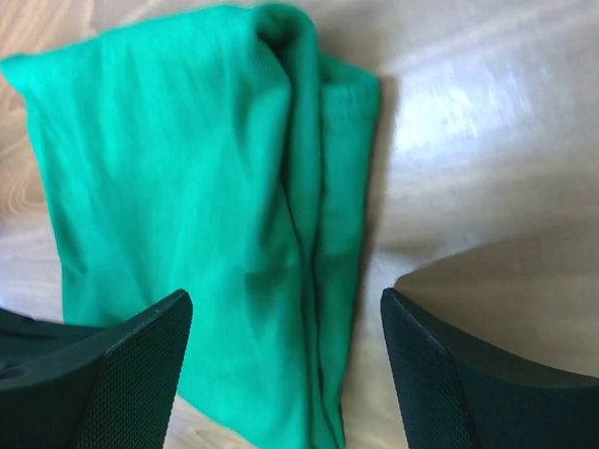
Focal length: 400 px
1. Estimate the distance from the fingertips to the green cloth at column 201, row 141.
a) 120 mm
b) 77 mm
b
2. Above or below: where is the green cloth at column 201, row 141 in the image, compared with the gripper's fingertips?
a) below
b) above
b
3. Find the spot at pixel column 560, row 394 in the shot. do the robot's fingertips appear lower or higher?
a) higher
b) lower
a
